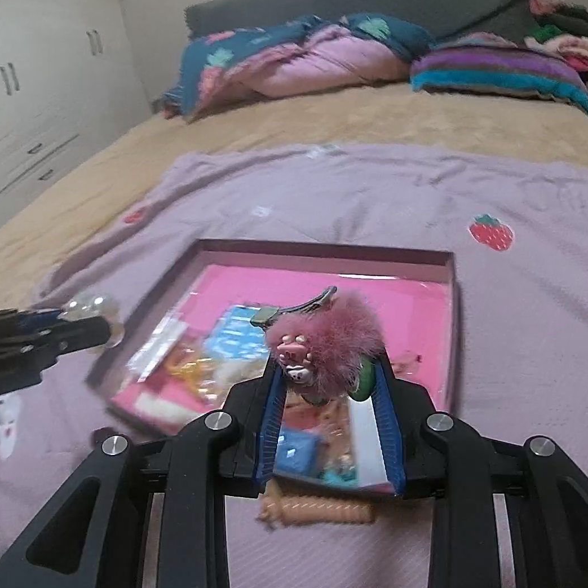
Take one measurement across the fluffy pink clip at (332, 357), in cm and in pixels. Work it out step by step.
True size ≈ 3.1 cm
Endpoints: (314, 312), (347, 393)
Size in pixels = √((347 - 314)² + (393 - 312)²) = 87 px
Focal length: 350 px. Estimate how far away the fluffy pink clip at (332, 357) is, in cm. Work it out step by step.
Depth = focal length · true size / size in pixels = 350 · 3.1 / 87 = 12.5 cm
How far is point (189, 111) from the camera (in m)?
1.22
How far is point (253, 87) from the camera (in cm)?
114.8
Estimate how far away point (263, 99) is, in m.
1.22
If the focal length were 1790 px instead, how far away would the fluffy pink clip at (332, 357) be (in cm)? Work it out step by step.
Depth = focal length · true size / size in pixels = 1790 · 3.1 / 87 = 63.8 cm
